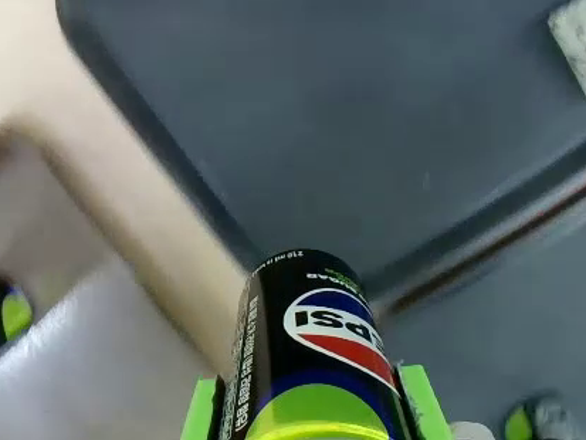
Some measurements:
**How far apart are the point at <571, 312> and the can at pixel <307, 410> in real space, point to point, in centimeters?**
approx 23.9 cm

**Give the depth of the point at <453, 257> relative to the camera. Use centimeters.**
I'd estimate 27.5 cm.

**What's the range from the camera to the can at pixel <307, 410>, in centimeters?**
Somewhere near 10.8 cm.

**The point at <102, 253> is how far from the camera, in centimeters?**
It's 29.3 cm away.

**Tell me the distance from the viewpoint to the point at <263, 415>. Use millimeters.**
It's 111 mm away.

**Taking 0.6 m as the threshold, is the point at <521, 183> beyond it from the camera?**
No.

